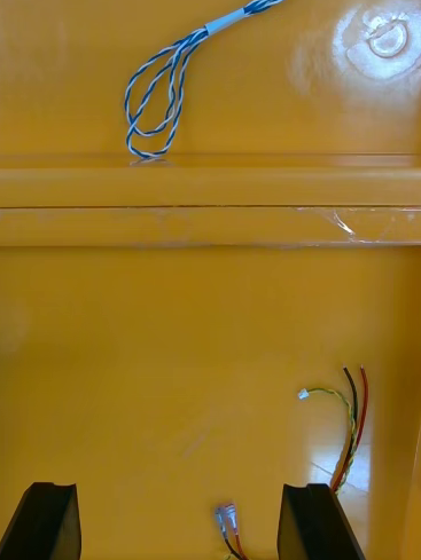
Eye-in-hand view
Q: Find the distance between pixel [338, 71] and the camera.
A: 229 millimeters.
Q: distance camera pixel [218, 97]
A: 228 millimeters.
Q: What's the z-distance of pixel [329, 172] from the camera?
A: 183 millimeters.
